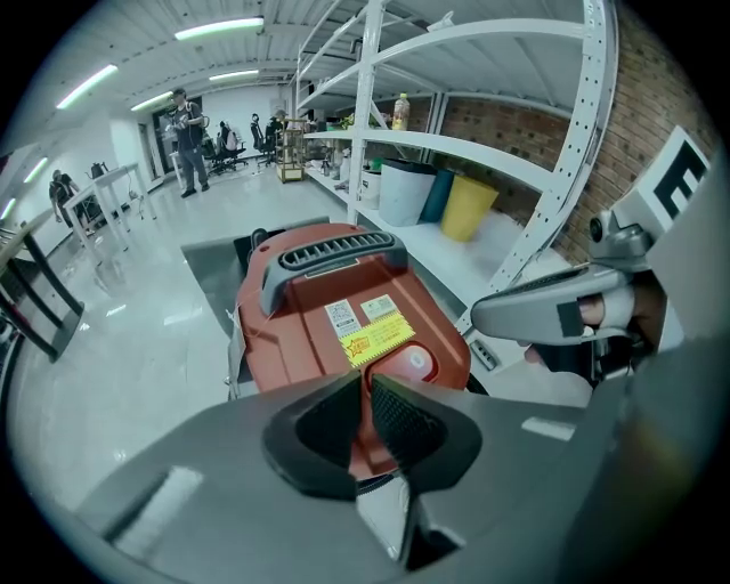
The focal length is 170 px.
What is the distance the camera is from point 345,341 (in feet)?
0.416

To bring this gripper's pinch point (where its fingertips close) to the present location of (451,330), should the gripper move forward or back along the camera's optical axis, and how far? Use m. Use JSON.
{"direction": "forward", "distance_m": 0.033}

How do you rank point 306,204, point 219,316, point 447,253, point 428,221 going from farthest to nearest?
point 306,204, point 428,221, point 447,253, point 219,316

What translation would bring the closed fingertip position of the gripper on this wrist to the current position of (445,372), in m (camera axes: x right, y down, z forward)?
(0.060, 0.014, 0.011)

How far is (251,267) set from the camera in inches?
6.57

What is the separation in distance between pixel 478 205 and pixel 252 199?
2008 millimetres

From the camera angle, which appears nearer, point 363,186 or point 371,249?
point 371,249

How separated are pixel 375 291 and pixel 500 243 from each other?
1.099 metres

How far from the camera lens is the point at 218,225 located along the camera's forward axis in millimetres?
1140

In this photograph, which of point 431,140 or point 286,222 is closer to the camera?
point 431,140

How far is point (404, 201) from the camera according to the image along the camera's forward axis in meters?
0.706

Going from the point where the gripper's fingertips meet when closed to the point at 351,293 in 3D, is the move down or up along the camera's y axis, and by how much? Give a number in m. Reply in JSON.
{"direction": "up", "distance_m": 0.049}

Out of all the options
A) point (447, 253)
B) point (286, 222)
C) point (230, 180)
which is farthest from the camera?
point (230, 180)

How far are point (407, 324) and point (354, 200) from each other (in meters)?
1.081

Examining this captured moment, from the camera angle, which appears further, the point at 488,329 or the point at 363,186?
the point at 363,186

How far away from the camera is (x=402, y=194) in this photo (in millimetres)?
683

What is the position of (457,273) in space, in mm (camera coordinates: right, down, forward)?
(376, -59, 613)

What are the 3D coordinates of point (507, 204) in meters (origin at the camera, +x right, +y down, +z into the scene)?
(0.857, -0.492, 0.771)

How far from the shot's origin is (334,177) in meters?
1.468

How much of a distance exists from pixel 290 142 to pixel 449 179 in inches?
96.80

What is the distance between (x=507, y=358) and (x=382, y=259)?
0.591 meters

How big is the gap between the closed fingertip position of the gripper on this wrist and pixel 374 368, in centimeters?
2.0

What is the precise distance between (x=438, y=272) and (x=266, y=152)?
472.8 cm

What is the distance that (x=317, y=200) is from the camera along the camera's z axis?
1536mm

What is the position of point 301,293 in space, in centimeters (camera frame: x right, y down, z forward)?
(-5.2, 0.5, 14.7)

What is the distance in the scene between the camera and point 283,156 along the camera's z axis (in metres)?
2.043

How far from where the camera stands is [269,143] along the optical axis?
9.073ft
